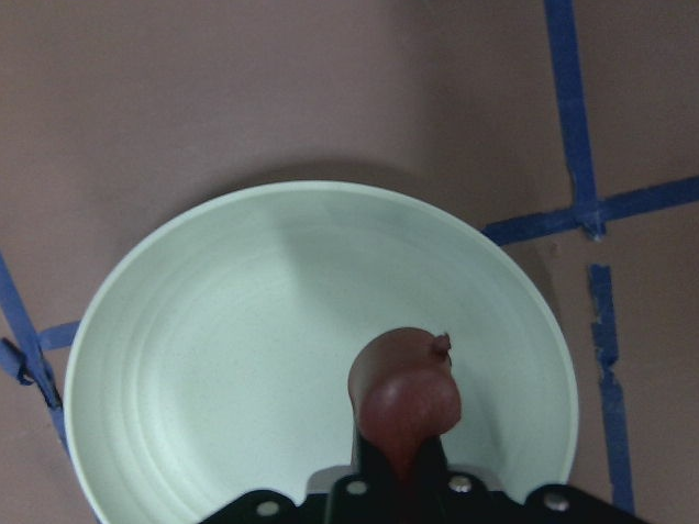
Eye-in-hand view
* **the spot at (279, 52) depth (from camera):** 18.8cm.
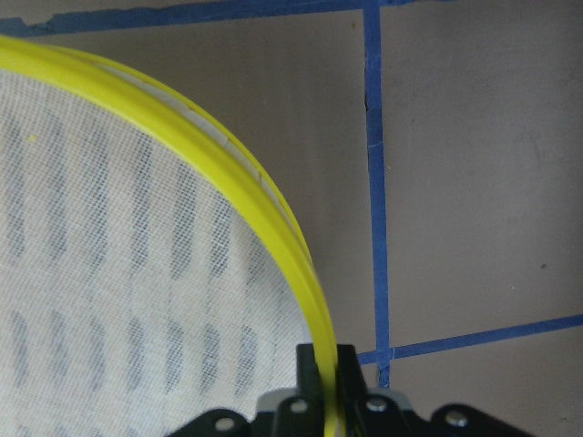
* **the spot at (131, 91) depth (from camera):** 10.7cm.
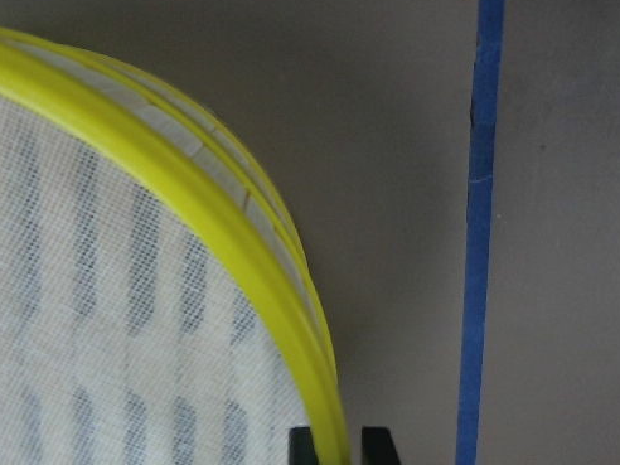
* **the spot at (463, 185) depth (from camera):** 24.1cm.
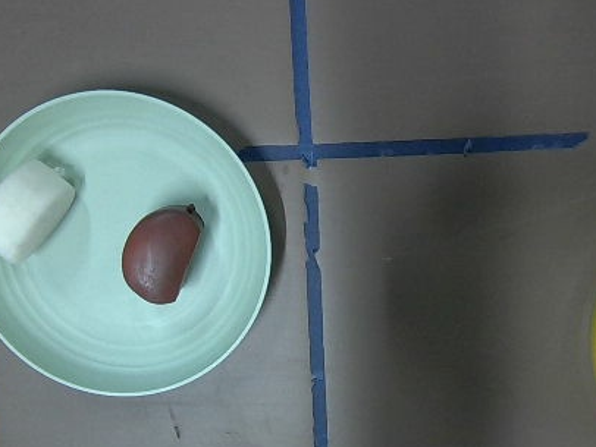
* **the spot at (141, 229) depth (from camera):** 42.7cm.
